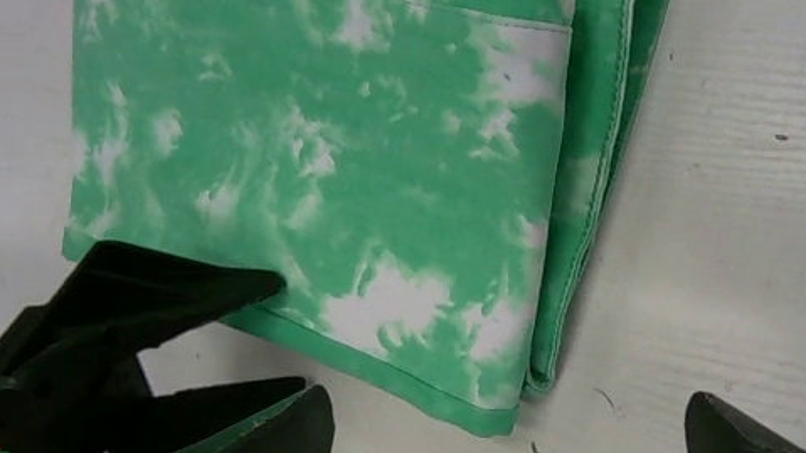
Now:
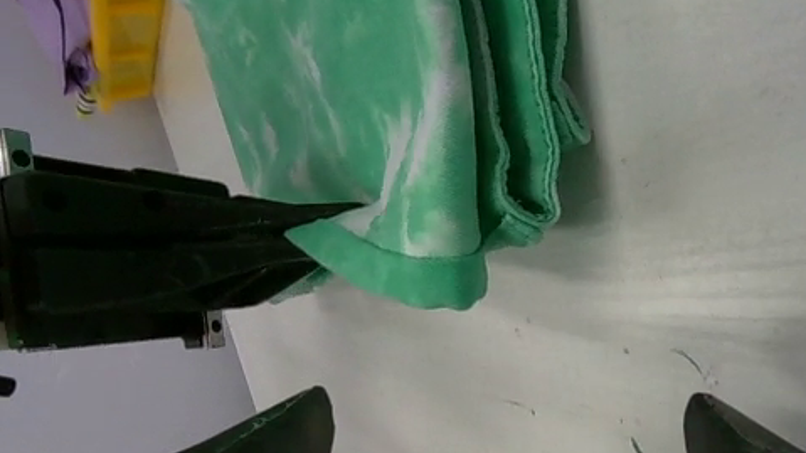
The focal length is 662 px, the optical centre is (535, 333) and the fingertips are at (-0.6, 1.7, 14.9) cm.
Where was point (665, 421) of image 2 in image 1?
[569, 434]
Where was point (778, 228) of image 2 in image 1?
[701, 336]
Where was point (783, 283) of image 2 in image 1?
[694, 368]
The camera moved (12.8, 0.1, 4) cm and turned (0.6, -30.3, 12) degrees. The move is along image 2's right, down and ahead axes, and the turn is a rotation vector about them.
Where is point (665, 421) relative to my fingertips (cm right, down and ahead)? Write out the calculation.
Same point in image 1: (569, 434)
Lens distortion: small
With the camera's turn undone = (569, 434) rotated by (-0.6, 30.3, -12) degrees = (994, 409)
Disparity in x = 994 - 665 = 329 px
Pixels from centre = 994 - 535 = 459 px
Depth = (focal length · move right - pixels from centre · move ahead) / disparity = (662 · 12.8 - 459 · 4) / 329 = (8473.6 - 1836) / 329 = 6637.6 / 329 = 20.2 cm
Right of the camera = (x - centre x) · depth / focal length = (665 - 535) · 20.2 / 662 = 4.0 cm
Down from the camera = (y - centre y) · depth / focal length = (421 - 333) · 20.2 / 662 = 2.7 cm
Offset = (right, down, depth) - fingertips = (4.0, 2.7, 20.2) - (-0.6, 1.7, 14.9) = (4.6, 1.0, 5.3) cm
Would the fingertips close on that exact spot? no
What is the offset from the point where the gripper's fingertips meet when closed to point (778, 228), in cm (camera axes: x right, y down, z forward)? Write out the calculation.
Same point in image 1: (701, 336)
Lens distortion: small
With the camera's turn undone = (701, 336) rotated by (-0.6, 30.3, -12) degrees = (1175, 252)
Disparity in x = 1175 - 778 = 397 px
Pixels from centre = 1175 - 535 = 640 px
Depth = (focal length · move right - pixels from centre · move ahead) / disparity = (662 · 12.8 - 640 · 4) / 397 = (8473.6 - 2560) / 397 = 5913.6 / 397 = 14.9 cm
Right of the camera = (x - centre x) · depth / focal length = (778 - 535) · 14.9 / 662 = 5.5 cm
Down from the camera = (y - centre y) · depth / focal length = (228 - 333) · 14.9 / 662 = -2.4 cm
Offset = (right, down, depth) - fingertips = (5.5, -2.4, 14.9) - (-0.6, 1.7, 14.9) = (6.1, -4.1, 0.0) cm
Would the fingertips close on that exact spot? no
